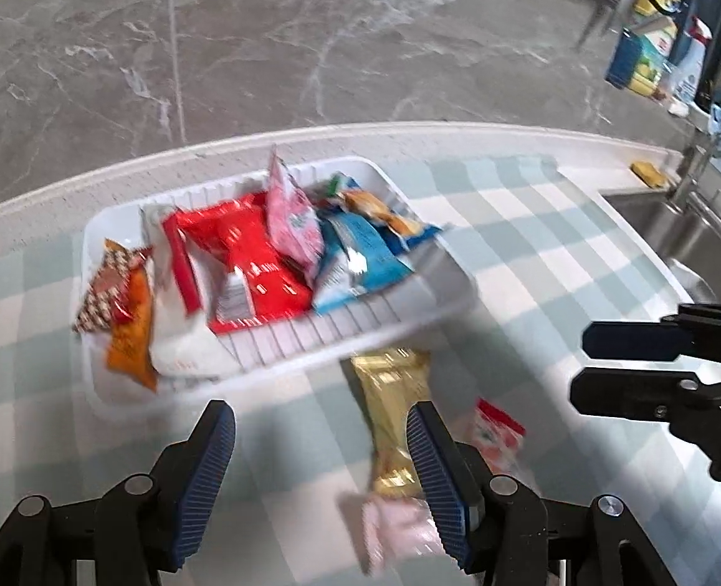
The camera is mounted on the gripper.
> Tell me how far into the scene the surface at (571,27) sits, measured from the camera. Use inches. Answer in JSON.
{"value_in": 15}
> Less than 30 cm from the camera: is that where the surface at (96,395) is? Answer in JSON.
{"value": true}
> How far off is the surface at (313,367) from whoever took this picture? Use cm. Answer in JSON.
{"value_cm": 25}
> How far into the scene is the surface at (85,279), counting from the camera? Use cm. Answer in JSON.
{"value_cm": 23}
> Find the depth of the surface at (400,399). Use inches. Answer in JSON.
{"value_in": 9}
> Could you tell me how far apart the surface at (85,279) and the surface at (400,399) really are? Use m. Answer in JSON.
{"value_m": 0.23}
